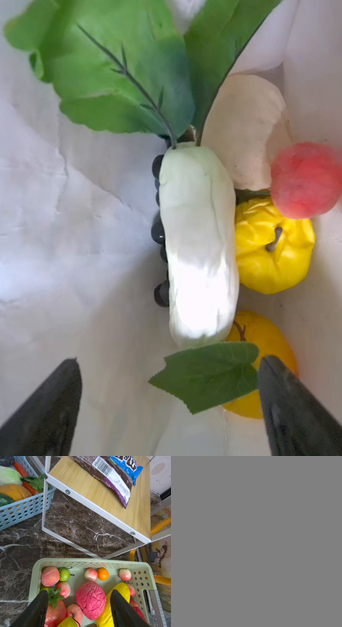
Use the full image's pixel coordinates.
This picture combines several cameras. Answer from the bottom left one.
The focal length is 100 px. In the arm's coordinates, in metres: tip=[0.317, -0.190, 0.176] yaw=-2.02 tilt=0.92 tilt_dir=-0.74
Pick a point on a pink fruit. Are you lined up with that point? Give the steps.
Pink fruit: at (90, 599)
Spot straight below the gripper: (56, 590)
Gap right in the image ≈ 0.065 m
Gap up in the image ≈ -0.015 m
Image right, in the arm's axes = (cos(yaw), sin(yaw)) = (cos(-2.02), sin(-2.02)) = (-0.434, -0.901)
Image up, in the arm's axes = (-sin(yaw), cos(yaw)) = (0.901, -0.434)
Move = gap right × image right + gap up × image up = 0.065 × (-0.434, -0.901) + (-0.015) × (0.901, -0.434) = (-0.042, -0.052) m
New position = tip + move = (0.317, -0.190) + (-0.042, -0.052) = (0.275, -0.242) m
Distance to move = √((-0.042)² + (-0.052)²) = 0.067 m
Lined up (within 0.02 m)? 0.067 ≥ 0.02, so no
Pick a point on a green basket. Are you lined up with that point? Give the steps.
Green basket: at (90, 561)
Spot straight below the gripper: (56, 590)
Gap right in the image ≈ 0.063 m
Gap up in the image ≈ 0.054 m
Image right, in the arm's axes = (cos(yaw), sin(yaw)) = (cos(-2.02), sin(-2.02)) = (-0.434, -0.901)
Image up, in the arm's axes = (-sin(yaw), cos(yaw)) = (0.901, -0.434)
Move = gap right × image right + gap up × image up = 0.063 × (-0.434, -0.901) + 0.054 × (0.901, -0.434) = (0.021, -0.080) m
New position = tip + move = (0.317, -0.190) + (0.021, -0.080) = (0.338, -0.270) m
Distance to move = √(0.021² + (-0.080)²) = 0.083 m
Lined up (within 0.02 m)? 0.083 ≥ 0.02, so no
